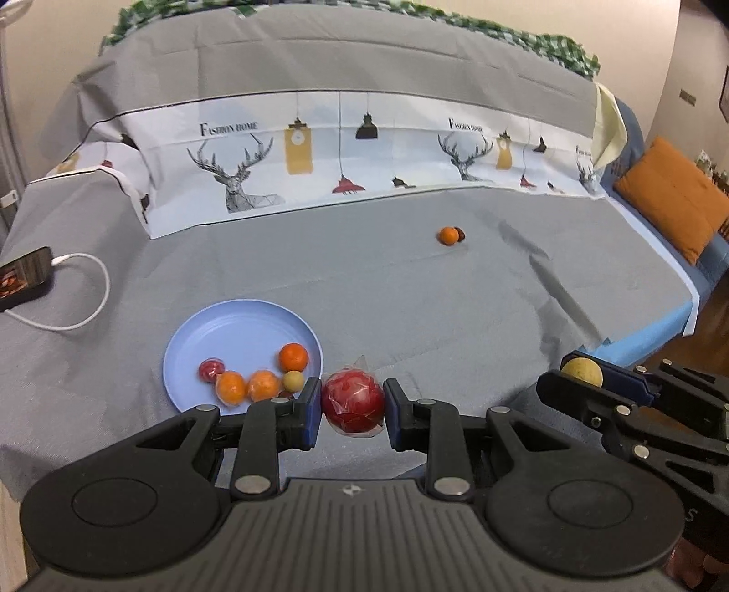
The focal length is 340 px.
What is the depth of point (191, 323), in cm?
41.5
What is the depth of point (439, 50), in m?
0.67
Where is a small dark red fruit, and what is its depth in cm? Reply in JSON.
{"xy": [213, 366], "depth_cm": 37.1}
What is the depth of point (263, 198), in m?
0.69
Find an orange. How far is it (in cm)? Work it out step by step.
Location: (292, 356)
Edge pixels: (278, 357), (308, 357)
Apparent size = 308 - 278 = 30 px
True size ≈ 3.7 cm
Distance = focal length × true size / apparent size = 340 × 3.7 / 30 = 41.9 cm
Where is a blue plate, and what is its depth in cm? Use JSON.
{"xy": [246, 334], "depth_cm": 43.8}
